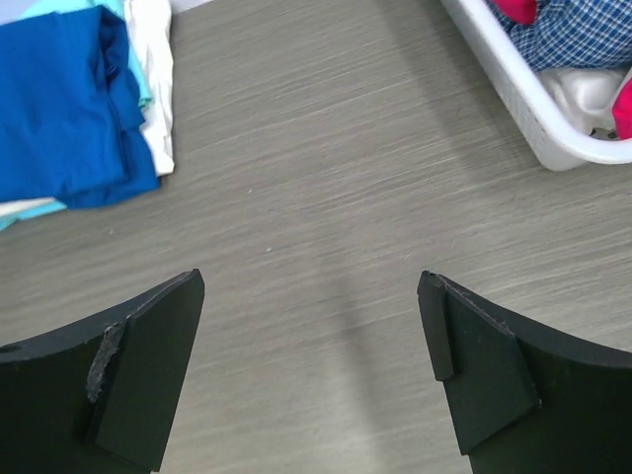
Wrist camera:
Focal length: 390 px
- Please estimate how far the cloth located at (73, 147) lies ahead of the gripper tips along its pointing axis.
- I'd say 202 mm.
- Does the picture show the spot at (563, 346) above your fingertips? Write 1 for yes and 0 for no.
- 0.
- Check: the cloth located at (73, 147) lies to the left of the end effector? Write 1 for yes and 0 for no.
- 1
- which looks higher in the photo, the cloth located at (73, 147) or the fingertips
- The cloth located at (73, 147) is higher in the photo.
